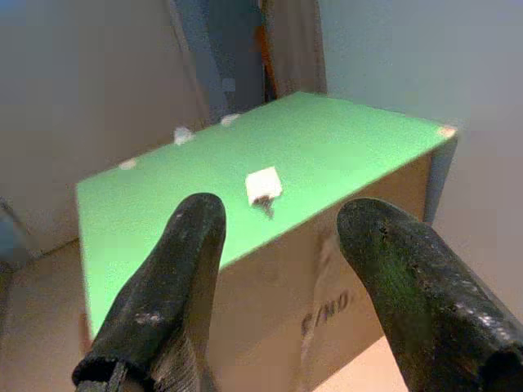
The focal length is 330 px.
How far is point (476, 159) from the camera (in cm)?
52.3
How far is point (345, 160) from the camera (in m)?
0.521
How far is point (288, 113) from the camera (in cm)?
77.3
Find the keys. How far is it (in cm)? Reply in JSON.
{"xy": [263, 186], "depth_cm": 49.1}
